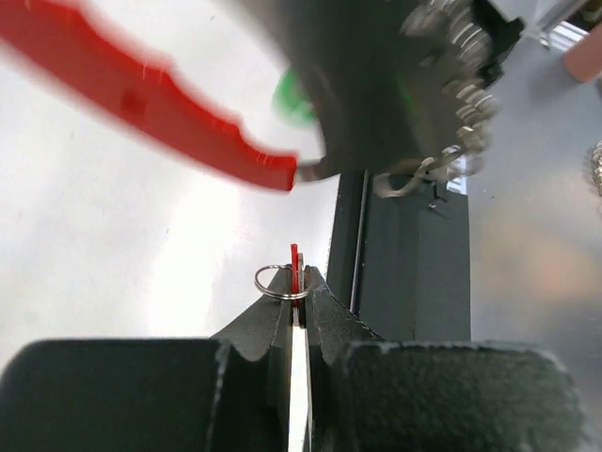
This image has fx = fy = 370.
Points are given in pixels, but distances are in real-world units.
distance from the point at (223, 199) to the point at (515, 68) is roughly 512 millimetres
The point at (166, 289) has a depth from the camera of 312 millimetres.
The nearer to the camera, of the point at (560, 228) and the point at (497, 285), is the point at (497, 285).
Between the point at (515, 68) and the point at (419, 250), the one closer to the camera is the point at (419, 250).
The distance between the lens and the point at (223, 199) is 354 millimetres.
The point at (270, 75) is at a depth of 420 millimetres.
